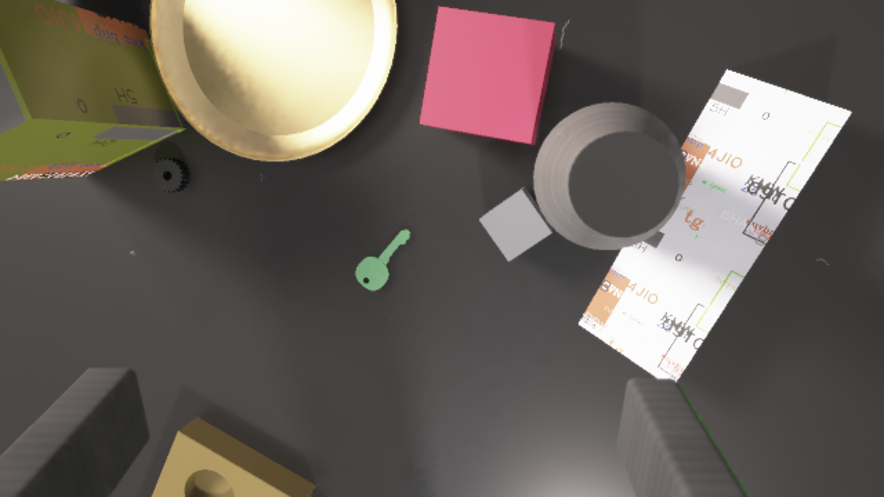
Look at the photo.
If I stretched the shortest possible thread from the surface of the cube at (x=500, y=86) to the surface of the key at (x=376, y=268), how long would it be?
~0.063 meters.
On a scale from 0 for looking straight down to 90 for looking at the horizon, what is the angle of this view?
~15 deg.
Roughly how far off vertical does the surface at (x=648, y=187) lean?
~90 deg.
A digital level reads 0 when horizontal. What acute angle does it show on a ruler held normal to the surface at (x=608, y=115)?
~23 deg.
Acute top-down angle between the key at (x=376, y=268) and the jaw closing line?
~50 deg.
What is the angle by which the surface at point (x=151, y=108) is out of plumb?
~0 deg.
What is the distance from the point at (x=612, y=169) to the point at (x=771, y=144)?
~0.171 meters.
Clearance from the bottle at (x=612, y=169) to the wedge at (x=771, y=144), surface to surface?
~0.010 meters.
